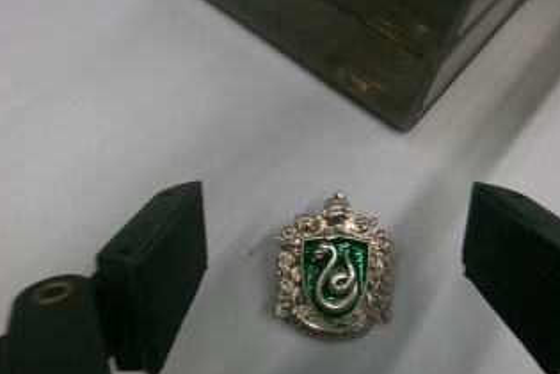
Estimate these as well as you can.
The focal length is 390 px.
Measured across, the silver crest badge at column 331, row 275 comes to 1.3 in.
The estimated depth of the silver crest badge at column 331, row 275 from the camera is 4.3 in.
